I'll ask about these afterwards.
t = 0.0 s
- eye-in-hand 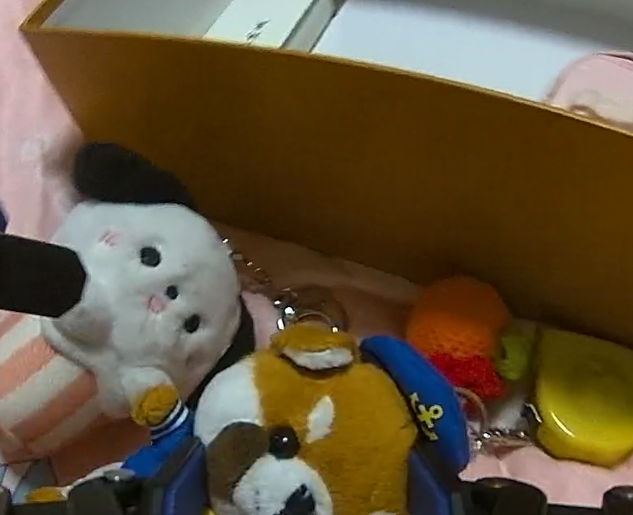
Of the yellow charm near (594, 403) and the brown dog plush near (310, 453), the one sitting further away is the yellow charm.
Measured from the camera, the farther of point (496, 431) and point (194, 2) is point (194, 2).
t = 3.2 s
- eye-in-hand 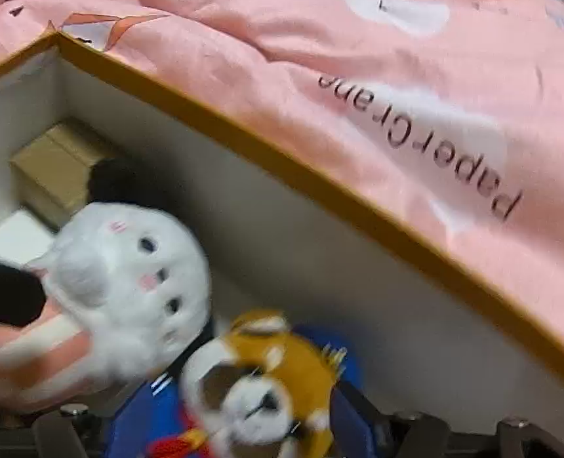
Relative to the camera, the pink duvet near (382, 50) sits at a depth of 39.1 cm.
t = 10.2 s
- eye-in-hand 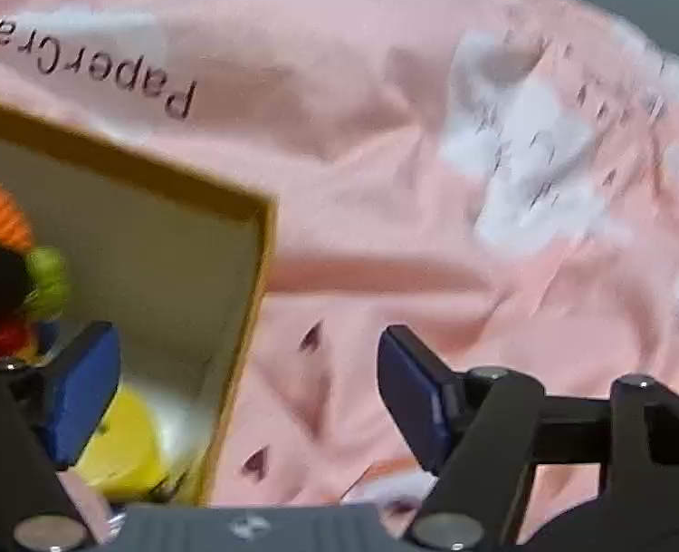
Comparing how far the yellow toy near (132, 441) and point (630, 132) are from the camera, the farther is point (630, 132).
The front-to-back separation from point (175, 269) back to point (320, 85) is 13.1 cm.
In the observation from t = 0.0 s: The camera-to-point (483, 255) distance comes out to 21.9 cm.
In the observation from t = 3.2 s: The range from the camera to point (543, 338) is 15.1 cm.
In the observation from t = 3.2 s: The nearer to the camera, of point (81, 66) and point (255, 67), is point (81, 66).
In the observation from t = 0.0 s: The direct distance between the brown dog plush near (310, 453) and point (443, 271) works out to 12.7 cm.
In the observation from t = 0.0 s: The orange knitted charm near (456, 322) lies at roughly 22.1 cm from the camera.
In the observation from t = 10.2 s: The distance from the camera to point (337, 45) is 39.7 cm.
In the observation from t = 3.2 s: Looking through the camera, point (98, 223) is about 20.0 cm away.
